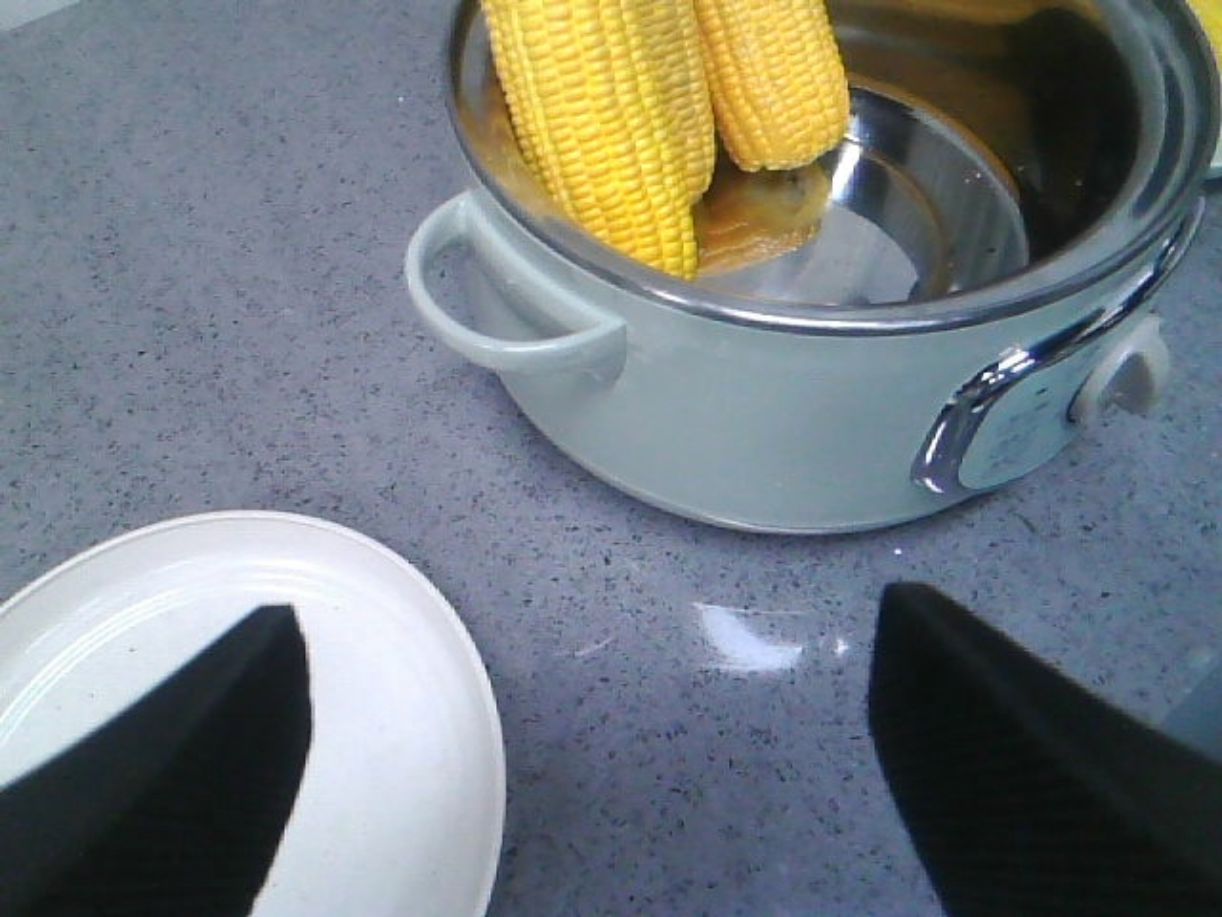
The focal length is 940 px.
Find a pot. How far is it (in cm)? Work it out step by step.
Location: (863, 381)
Endpoints: (405, 266), (1173, 266)
Span in the image = 1173 - 405 = 768 px
True span ≈ 21.6 cm
Distance = focal length · true span / span in the image = 940 · 21.6 / 768 = 26.4 cm
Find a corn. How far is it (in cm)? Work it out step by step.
Location: (774, 67)
Endpoints: (711, 89), (843, 67)
Span in the image = √((843 - 711)² + (89 - 67)²) = 134 px
True span ≈ 4.9 cm
Distance = focal length · true span / span in the image = 940 · 4.9 / 134 = 34.4 cm
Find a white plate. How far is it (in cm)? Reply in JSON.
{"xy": [396, 822], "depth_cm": 29.6}
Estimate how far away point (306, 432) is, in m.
0.39
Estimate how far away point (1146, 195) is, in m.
0.27
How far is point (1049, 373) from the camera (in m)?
0.26
